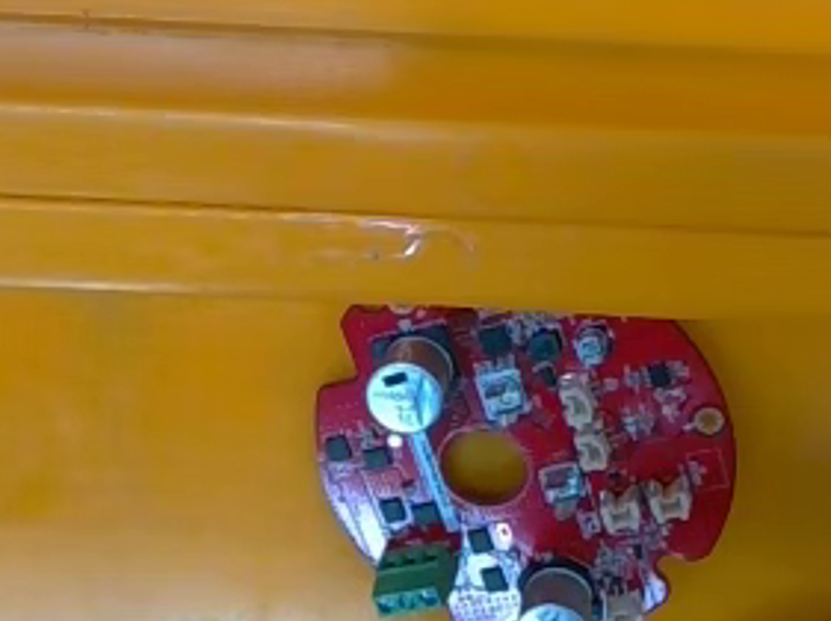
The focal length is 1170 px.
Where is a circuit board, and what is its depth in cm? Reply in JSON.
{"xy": [616, 448], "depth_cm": 24.8}
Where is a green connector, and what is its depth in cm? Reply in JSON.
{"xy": [406, 578], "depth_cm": 25.7}
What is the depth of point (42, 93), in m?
0.182
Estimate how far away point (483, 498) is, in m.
0.262
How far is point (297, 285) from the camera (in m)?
0.184
